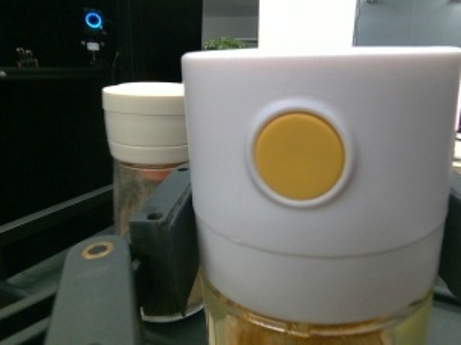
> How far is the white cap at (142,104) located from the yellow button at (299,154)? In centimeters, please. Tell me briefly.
Roughly 16.3 cm in a straight line.
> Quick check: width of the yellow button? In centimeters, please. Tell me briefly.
I'd put it at 1.7 cm.
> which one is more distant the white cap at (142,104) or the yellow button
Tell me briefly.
The white cap is the farther one.
